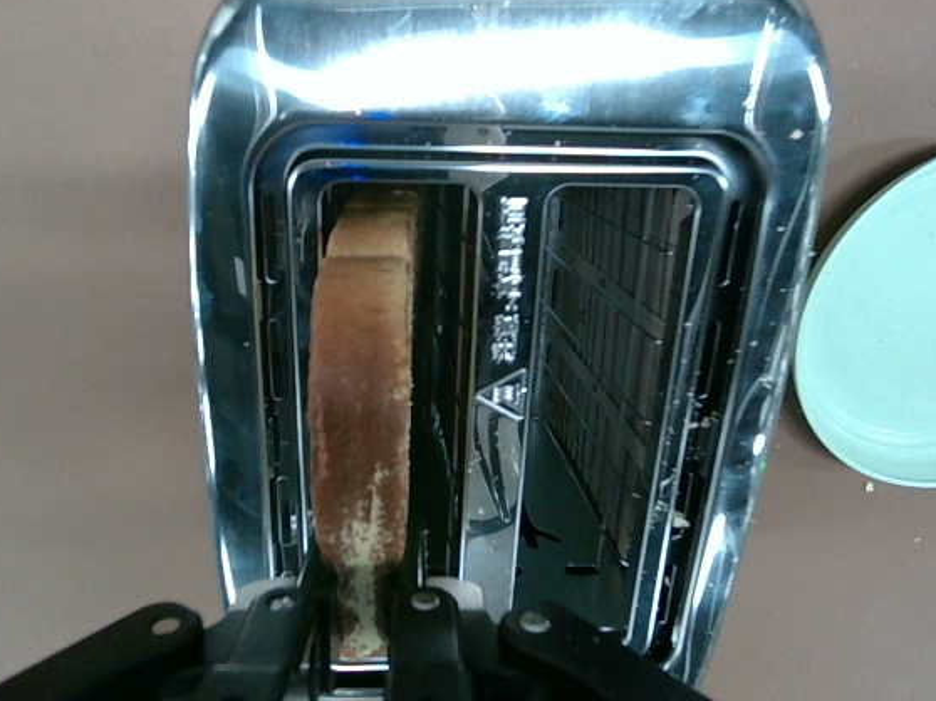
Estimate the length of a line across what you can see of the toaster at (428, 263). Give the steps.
True span ≈ 14.9 cm
Endpoints: (191, 222), (794, 326)
Span in pixels = √((794 − 191)² + (326 − 222)²) = 612 px
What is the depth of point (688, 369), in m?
0.165
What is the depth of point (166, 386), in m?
0.353
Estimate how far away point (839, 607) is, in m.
0.428
